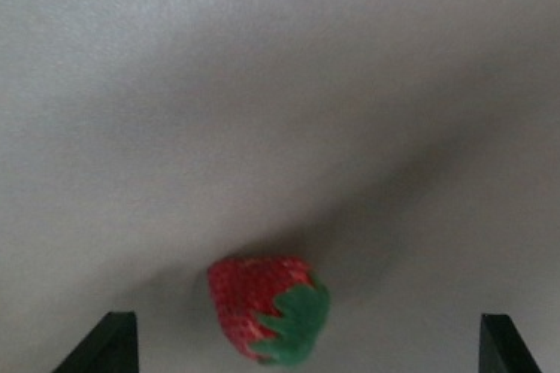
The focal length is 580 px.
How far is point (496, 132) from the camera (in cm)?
18.7
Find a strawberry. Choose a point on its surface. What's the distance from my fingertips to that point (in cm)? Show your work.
Where the fingertips would meet: pixel (310, 326), depth ≈ 16.4 cm
Strawberry: pixel (271, 302), depth ≈ 16.4 cm
Forward = object depth − fingertip depth = 16.4 − 16.4 = 0.0 cm
Right of the fingertips ≈ -1.1 cm
Down from the fingertips ≈ -0.7 cm
Total distance = √(forward² + right² + down²) = √(0.0² + (-1.1)² + (-0.7)²) = 1.3 cm
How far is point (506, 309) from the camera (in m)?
0.20
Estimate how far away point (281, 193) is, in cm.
18.0
